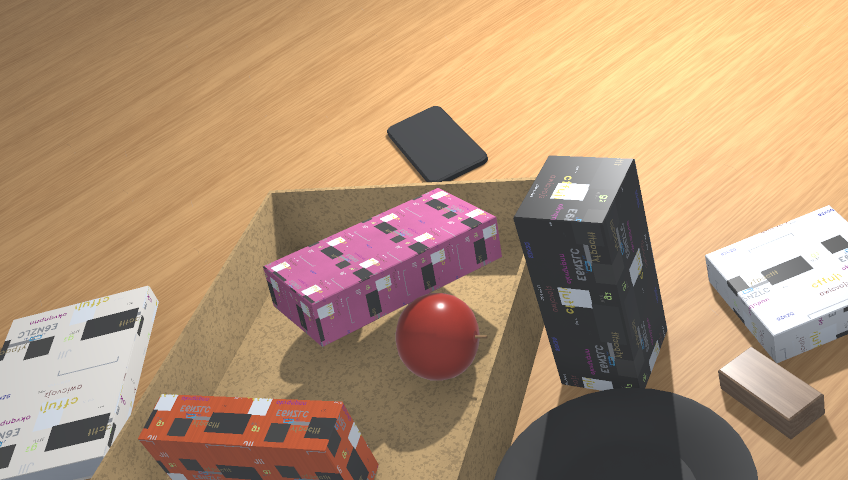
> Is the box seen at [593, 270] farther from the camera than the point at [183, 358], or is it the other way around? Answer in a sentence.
The point at [183, 358] is further away.
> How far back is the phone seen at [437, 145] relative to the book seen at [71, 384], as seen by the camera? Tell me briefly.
0.172 meters.
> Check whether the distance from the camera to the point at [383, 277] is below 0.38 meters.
No
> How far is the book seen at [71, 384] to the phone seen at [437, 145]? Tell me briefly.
About 0.462 meters, straight-line.
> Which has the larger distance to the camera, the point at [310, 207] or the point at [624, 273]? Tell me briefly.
The point at [310, 207], I'd say.
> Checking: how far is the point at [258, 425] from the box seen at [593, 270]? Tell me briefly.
Roughly 0.276 meters in a straight line.
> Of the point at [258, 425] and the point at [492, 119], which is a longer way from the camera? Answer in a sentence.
The farther one is the point at [492, 119].
